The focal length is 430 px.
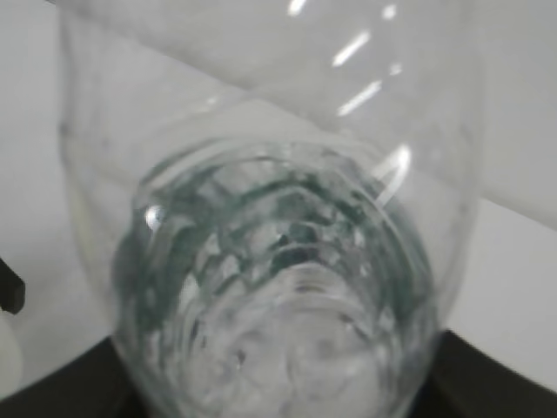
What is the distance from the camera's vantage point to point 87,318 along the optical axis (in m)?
0.308

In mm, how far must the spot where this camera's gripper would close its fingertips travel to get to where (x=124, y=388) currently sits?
60

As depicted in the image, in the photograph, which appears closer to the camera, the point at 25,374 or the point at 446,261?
the point at 25,374

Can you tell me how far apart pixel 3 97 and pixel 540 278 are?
600 mm

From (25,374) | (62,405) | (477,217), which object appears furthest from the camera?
(477,217)

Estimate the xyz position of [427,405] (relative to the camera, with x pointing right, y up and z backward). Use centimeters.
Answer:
(2.2, -3.2, -6.4)

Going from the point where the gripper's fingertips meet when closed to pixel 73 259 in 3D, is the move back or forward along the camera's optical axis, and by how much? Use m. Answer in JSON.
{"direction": "forward", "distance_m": 0.221}

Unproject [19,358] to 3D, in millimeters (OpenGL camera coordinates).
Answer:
(-169, -107, -279)

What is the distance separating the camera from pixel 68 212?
14.85 inches

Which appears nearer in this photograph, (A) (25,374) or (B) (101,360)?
(B) (101,360)

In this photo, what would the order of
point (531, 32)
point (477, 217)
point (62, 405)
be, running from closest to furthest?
1. point (62, 405)
2. point (531, 32)
3. point (477, 217)

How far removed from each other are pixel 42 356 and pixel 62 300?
0.141 feet

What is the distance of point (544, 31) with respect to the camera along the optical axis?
37.3 cm

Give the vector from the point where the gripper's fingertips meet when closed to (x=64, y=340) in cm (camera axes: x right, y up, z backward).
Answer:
(-14.5, -7.5, -17.2)

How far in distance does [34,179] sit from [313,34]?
303 millimetres

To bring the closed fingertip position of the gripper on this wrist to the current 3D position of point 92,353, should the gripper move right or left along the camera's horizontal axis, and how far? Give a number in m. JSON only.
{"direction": "left", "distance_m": 0.033}

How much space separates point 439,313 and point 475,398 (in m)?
0.323

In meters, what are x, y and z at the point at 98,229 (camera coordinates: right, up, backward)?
(-0.152, -0.030, -0.359)

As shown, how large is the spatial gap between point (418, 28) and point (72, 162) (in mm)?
351

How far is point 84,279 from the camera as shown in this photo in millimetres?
331

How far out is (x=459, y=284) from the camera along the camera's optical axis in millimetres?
392

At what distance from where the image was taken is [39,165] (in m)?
0.415

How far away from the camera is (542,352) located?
0.352 meters

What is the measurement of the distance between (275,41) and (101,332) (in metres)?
0.323

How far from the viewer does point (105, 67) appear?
0.497 metres

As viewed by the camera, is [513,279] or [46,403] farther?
[513,279]

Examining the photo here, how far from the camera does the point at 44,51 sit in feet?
1.888
